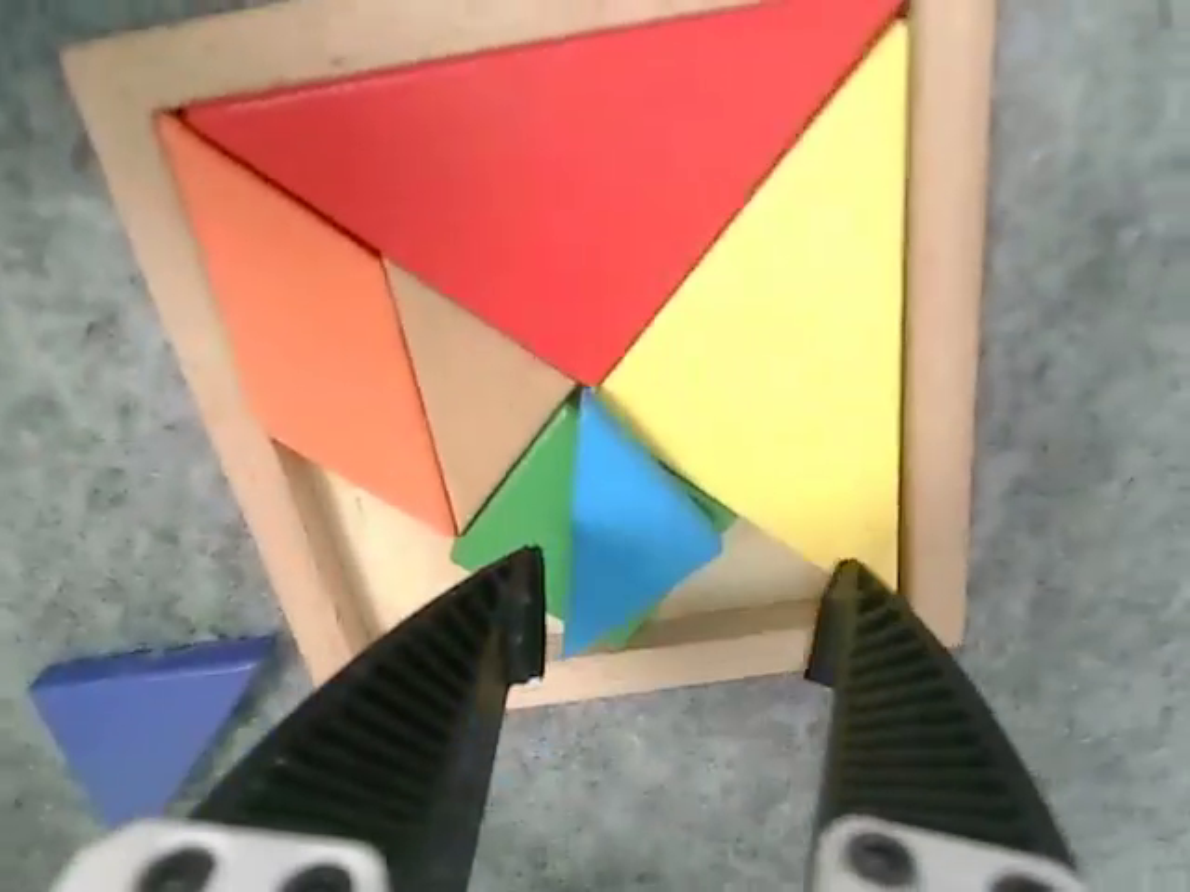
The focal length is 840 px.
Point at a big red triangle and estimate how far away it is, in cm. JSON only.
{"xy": [551, 184], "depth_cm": 12.4}
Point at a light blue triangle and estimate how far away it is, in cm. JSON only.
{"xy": [642, 534], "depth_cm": 14.6}
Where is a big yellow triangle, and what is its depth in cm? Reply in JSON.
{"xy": [763, 381], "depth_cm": 14.0}
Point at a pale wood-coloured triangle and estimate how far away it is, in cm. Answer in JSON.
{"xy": [489, 394], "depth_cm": 13.9}
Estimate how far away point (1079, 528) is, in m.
0.163
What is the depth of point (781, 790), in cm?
19.0
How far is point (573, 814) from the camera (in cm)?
19.2
